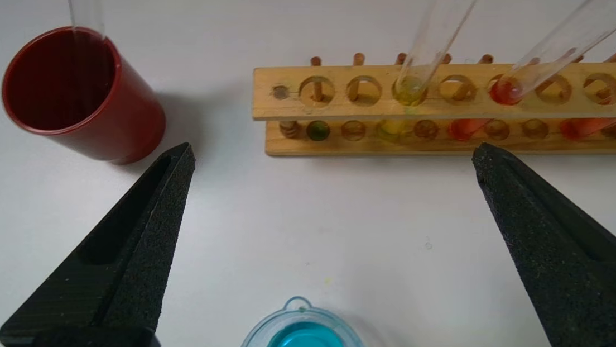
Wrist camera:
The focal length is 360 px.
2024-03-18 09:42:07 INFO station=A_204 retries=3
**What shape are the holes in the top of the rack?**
The holes are round.

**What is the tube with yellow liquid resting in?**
The wooden rack

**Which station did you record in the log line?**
A_204

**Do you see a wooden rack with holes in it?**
Yes, there is a wooden rack with holes along it.

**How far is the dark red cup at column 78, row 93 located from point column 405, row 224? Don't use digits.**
Twenty-nine centimetres

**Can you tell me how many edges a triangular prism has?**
Nine edges

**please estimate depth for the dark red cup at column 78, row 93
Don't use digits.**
Thirty centimetres

